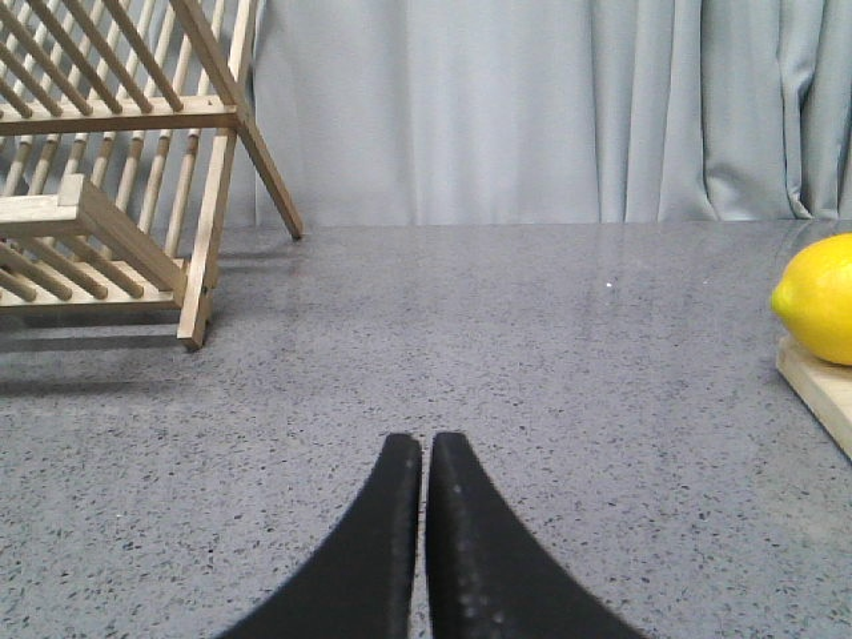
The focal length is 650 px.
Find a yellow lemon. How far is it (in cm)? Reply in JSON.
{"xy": [812, 296], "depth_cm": 29.9}
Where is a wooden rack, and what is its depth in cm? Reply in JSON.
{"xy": [111, 99], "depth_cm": 46.3}
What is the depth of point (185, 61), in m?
0.528
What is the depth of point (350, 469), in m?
0.293
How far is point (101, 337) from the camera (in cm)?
44.7
